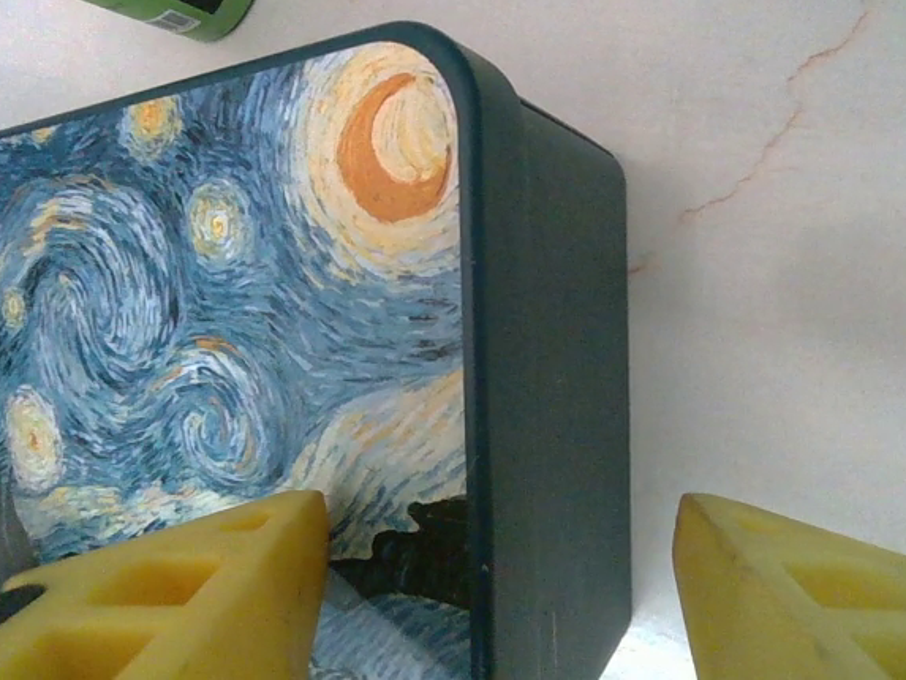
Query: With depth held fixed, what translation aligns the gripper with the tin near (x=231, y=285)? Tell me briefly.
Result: Needs 45 mm left and 29 mm up to point at the tin near (x=231, y=285).
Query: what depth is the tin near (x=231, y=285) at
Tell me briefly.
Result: About 102 mm from the camera.
